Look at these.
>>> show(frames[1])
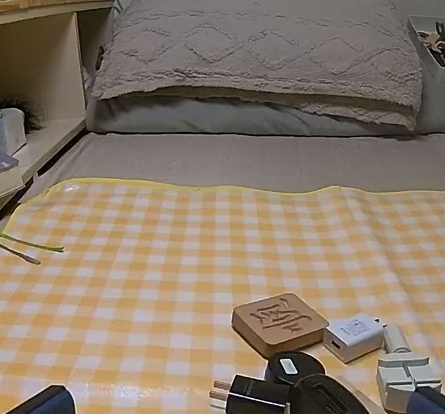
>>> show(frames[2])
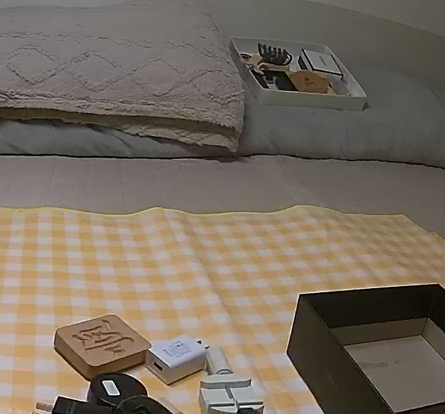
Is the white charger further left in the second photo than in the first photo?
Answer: yes
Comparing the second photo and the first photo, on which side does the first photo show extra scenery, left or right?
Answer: left
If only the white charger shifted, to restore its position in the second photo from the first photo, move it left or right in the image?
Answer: left
